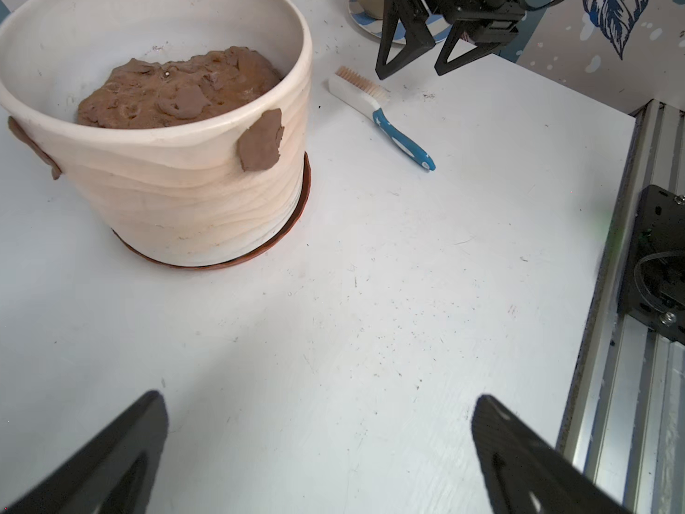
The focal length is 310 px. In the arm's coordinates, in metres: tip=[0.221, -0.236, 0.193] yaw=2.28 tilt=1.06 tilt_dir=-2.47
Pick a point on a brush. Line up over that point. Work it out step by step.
Brush: pixel (350, 87)
Where the gripper would land: (306, 435)
Error right in the picture ~ 0.050 m
Error up in the picture ~ 0.379 m
Picture right, in the arm's axes = (cos(yaw), sin(yaw)) = (cos(2.28), sin(2.28)) = (-0.651, 0.759)
Picture up, in the arm's axes = (-sin(yaw), cos(yaw)) = (-0.759, -0.651)
Move = error right * picture right + error up * picture up = 0.050 * (-0.651, 0.759) + 0.379 * (-0.759, -0.651) = (-0.320, -0.209) m
New position = tip + move = (0.221, -0.236) + (-0.320, -0.209) = (-0.099, -0.445) m
Distance to move = sqrt((-0.320)**2 + (-0.209)**2) = 0.382 m
Lined up before the move (within 0.02 m)? 0.382 >= 0.02, so no
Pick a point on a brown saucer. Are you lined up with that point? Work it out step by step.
Brown saucer: pixel (261, 250)
Where the gripper would land: (306, 435)
Error right in the picture ~ -0.048 m
Error up in the picture ~ 0.142 m
Picture right, in the arm's axes = (cos(yaw), sin(yaw)) = (cos(2.28), sin(2.28)) = (-0.651, 0.759)
Picture up, in the arm's axes = (-sin(yaw), cos(yaw)) = (-0.759, -0.651)
Move = error right * picture right + error up * picture up = -0.048 * (-0.651, 0.759) + 0.142 * (-0.759, -0.651) = (-0.077, -0.129) m
New position = tip + move = (0.221, -0.236) + (-0.077, -0.129) = (0.144, -0.365) m
Distance to move = sqrt((-0.077)**2 + (-0.129)**2) = 0.150 m
Lined up (within 0.02 m)? 0.150 >= 0.02, so no
